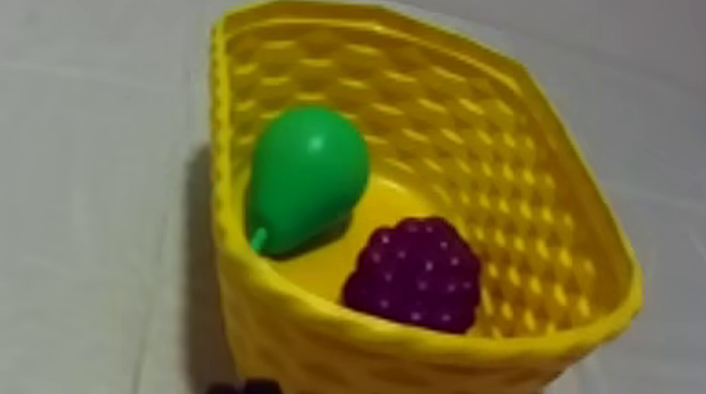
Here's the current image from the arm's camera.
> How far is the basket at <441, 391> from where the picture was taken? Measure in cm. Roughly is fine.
Estimated at 24 centimeters.
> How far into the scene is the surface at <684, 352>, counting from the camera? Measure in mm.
About 408 millimeters.
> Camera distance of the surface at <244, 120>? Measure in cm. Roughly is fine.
About 38 centimeters from the camera.
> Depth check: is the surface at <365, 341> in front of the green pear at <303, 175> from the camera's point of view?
yes
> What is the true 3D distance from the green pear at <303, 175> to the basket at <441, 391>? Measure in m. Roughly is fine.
Somewhere around 0.14 meters.
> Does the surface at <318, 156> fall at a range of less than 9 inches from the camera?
no
